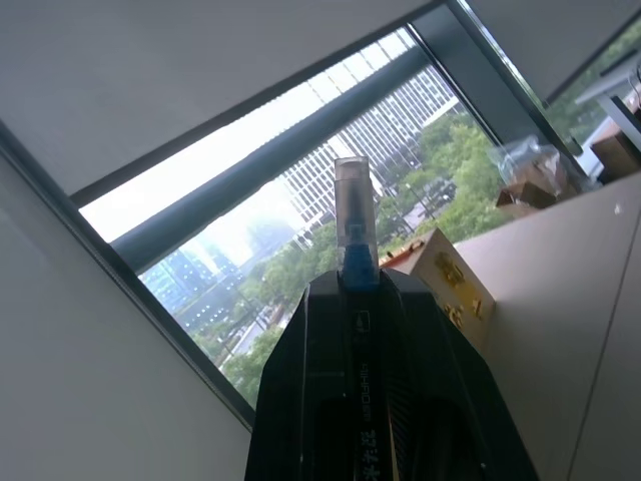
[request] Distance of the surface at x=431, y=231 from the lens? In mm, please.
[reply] 507 millimetres
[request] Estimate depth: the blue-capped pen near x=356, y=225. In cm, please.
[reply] 9.4 centimetres
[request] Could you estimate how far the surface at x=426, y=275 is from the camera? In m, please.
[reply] 0.453 metres
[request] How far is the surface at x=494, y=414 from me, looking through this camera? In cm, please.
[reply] 6.0 centimetres
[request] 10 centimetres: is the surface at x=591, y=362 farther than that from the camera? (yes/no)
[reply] yes
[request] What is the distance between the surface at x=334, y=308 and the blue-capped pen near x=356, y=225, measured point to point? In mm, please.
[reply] 24 millimetres
